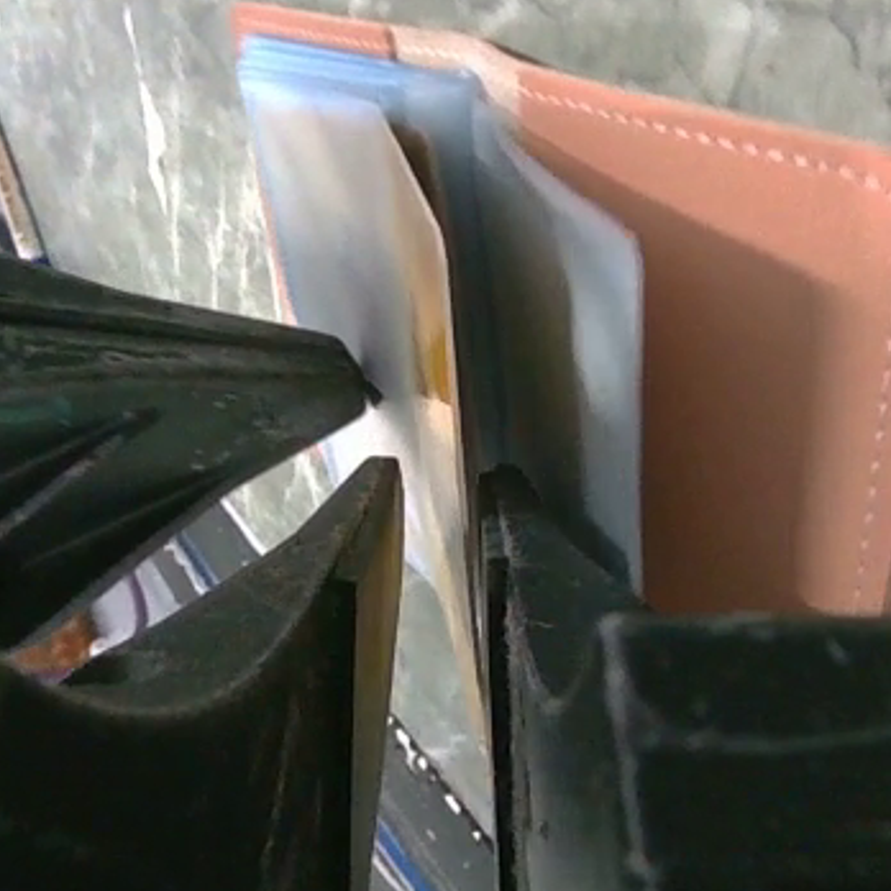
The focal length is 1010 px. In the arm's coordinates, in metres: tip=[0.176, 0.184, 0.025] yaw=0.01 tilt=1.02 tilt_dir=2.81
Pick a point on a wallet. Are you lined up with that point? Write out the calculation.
Wallet: at (800, 252)
Spot straight below the gripper: (490, 454)
Offset right in the picture ≈ 0.045 m
Offset up in the picture ≈ 0.054 m
Picture right, in the arm's axes = (cos(yaw), sin(yaw)) = (cos(0.01), sin(0.01)) = (1.000, 0.010)
Picture up, in the arm's axes = (-sin(yaw), cos(yaw)) = (-0.010, 1.000)
Move = offset right × picture right + offset up × picture up = 0.045 × (1.000, 0.010) + 0.054 × (-0.010, 1.000) = (0.044, 0.054) m
Target = tip + move = (0.176, 0.184) + (0.044, 0.054) = (0.220, 0.238) m
Distance to move = √(0.044² + 0.054²) = 0.070 m
Lined up (within 0.02 m)? 0.070 ≥ 0.02, so no
